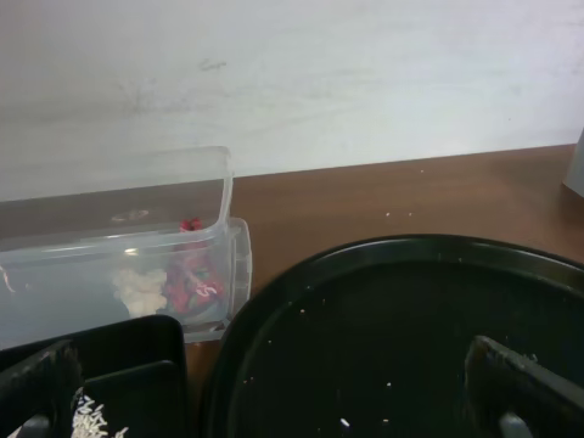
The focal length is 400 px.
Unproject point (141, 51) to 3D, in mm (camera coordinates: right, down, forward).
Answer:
(-206, -229, 530)

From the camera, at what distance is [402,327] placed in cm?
33.0

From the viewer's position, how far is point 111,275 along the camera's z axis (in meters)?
0.294

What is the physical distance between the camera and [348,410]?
0.266 m

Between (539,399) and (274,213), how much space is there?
0.455 meters

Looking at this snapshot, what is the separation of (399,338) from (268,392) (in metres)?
0.114

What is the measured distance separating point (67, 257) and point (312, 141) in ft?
1.390

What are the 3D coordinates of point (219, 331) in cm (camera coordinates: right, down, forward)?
(-6.1, 9.5, 33.0)

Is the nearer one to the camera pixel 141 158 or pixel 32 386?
pixel 32 386

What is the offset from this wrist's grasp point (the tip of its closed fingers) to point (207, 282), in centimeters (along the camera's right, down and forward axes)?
(-6.2, 1.7, 21.6)

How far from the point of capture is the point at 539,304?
0.346 metres

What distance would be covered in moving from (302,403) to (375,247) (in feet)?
0.600

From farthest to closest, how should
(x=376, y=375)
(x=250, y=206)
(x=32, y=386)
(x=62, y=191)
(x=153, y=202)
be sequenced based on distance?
(x=62, y=191)
(x=250, y=206)
(x=153, y=202)
(x=376, y=375)
(x=32, y=386)

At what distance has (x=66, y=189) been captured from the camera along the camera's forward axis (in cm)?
61.2

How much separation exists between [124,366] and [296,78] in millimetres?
441

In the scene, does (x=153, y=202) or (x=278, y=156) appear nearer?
(x=153, y=202)

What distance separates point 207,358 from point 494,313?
243mm

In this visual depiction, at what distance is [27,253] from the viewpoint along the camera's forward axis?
276 mm

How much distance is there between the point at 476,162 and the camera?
0.626m

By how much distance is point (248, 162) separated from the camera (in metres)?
0.629

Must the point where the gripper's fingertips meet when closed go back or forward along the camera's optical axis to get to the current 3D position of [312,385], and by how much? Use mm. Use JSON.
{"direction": "forward", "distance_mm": 189}

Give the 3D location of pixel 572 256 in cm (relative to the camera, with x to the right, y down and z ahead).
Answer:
(28.4, 3.8, 41.0)

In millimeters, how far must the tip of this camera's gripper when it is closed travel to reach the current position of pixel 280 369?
216

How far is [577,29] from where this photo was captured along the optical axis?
0.584 metres

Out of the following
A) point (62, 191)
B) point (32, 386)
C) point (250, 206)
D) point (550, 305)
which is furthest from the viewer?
point (62, 191)

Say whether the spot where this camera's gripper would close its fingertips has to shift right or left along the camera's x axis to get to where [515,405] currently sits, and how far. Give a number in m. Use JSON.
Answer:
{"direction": "right", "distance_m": 0.049}

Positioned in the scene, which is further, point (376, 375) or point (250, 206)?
point (250, 206)
